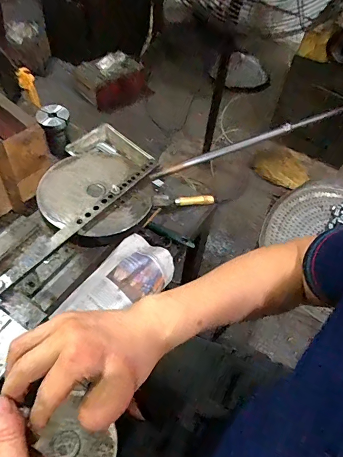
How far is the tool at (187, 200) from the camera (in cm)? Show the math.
Edge pixels: (152, 201), (215, 201)
Physical size parallel to the image plane ≈ 13.6 cm
Apparent size = 215 - 152 = 63 px
Focal length ≈ 360 px
Distance from the camera = focal length * physical size / apparent size = 360 * 13.6 / 63 = 77.7 cm
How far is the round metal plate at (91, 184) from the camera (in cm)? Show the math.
Edge pixels: (35, 193), (154, 193)
Physical size parallel to the image plane ≈ 20.1 cm
Apparent size = 154 - 35 = 119 px
Distance from the camera = focal length * physical size / apparent size = 360 * 20.1 / 119 = 60.8 cm
